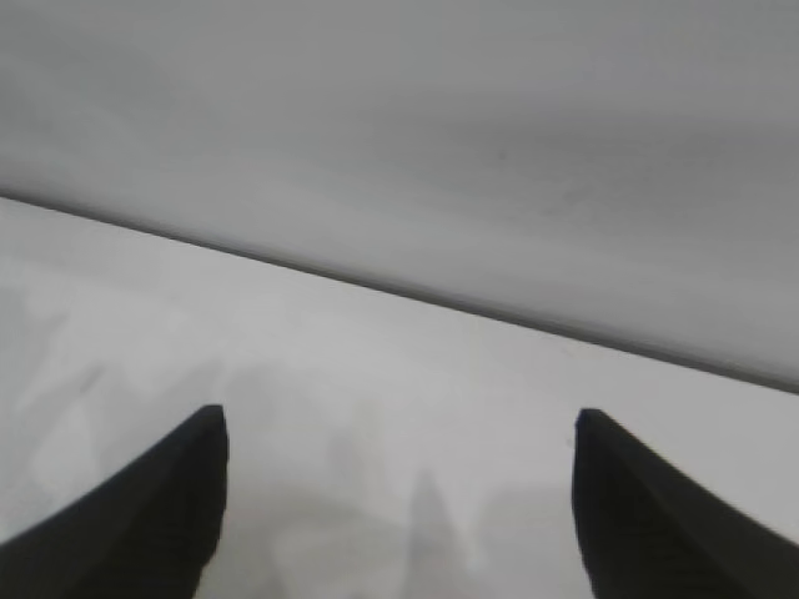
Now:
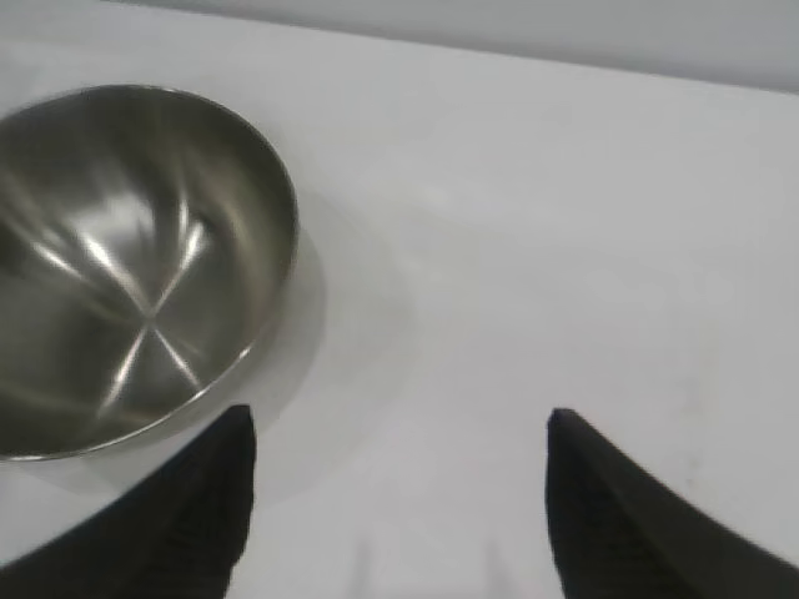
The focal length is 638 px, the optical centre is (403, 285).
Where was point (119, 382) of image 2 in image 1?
out of view
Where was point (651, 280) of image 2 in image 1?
out of view
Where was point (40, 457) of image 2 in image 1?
out of view
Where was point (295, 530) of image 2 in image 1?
out of view
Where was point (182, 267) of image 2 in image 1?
out of view
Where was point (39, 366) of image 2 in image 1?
out of view
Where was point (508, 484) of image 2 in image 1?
out of view
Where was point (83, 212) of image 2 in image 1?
out of view
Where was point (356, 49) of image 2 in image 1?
[486, 390]
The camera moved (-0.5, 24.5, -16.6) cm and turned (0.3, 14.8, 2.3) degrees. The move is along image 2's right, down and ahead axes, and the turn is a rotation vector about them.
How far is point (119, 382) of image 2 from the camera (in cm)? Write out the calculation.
In image 1: out of view, so can't triangulate
Depth by eye ~ 38.1 cm
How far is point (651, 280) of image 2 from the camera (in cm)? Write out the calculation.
In image 1: out of view, so can't triangulate
Depth by eye ~ 39.0 cm
